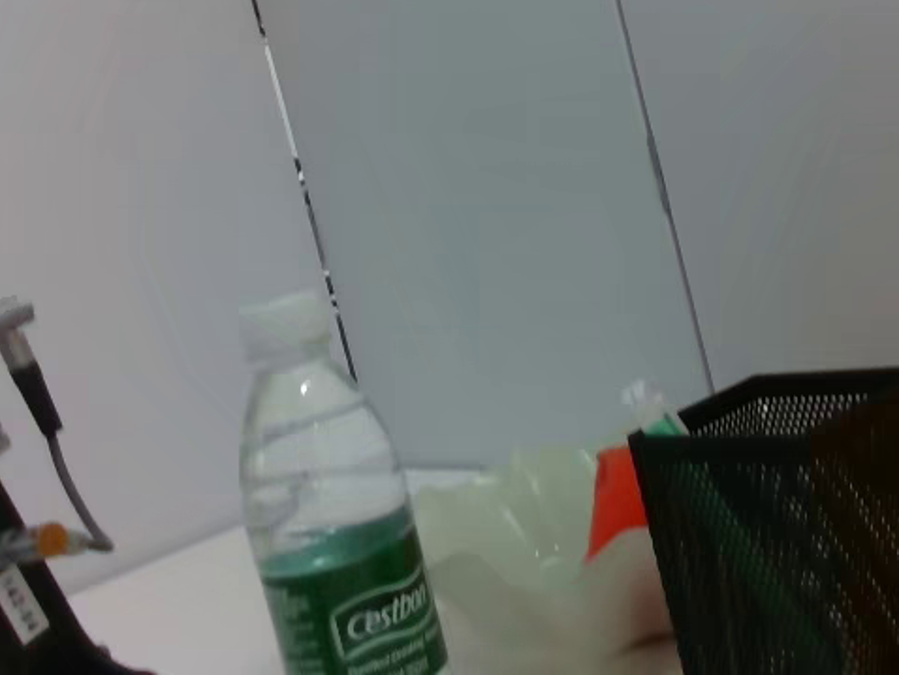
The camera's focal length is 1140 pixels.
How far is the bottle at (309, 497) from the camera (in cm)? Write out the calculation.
Real size ≈ 5.7 cm
Edge pixels: (246, 513), (403, 476)
Apparent size = √((403 − 246)² + (513 − 476)²) = 161 px
Distance from the camera = focal length × real size ÷ apparent size = 1140 × 5.7 ÷ 161 = 40.4 cm
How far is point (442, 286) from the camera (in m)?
0.857
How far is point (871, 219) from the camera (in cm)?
58.2
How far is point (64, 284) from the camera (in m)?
0.828
